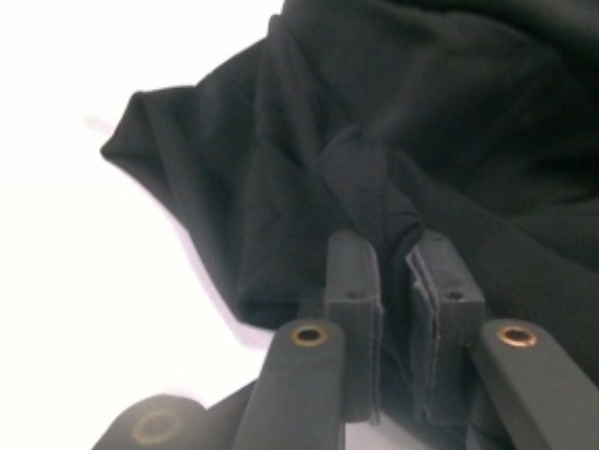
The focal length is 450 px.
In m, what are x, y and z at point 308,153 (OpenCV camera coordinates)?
(0.004, -0.024, 0.153)

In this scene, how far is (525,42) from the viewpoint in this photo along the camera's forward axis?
0.12m

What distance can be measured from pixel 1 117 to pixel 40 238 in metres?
0.09

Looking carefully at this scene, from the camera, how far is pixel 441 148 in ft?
0.44

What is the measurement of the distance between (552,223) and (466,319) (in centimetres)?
6.6

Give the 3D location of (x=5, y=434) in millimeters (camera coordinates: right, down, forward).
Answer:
(-77, 55, 125)

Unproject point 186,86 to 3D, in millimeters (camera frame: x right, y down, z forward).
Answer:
(-46, -57, 194)

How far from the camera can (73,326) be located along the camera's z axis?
145mm

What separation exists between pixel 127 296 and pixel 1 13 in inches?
9.28

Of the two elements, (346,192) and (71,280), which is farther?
(71,280)

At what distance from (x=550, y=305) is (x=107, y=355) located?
0.396 ft

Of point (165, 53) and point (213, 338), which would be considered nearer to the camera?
point (213, 338)

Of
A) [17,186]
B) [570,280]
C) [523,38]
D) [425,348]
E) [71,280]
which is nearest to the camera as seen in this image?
[425,348]

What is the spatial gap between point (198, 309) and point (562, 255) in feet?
0.33

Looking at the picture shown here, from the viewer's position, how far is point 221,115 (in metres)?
0.18

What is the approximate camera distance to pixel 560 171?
131 millimetres

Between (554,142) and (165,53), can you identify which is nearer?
(554,142)

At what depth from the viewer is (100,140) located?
20.1 cm

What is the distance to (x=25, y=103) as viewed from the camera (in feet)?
0.74

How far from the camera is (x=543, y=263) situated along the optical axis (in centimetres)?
10.4

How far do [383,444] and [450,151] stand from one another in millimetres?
84

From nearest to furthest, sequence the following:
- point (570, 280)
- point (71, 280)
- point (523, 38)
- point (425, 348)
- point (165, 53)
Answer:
point (425, 348), point (570, 280), point (523, 38), point (71, 280), point (165, 53)

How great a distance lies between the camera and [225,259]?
136mm
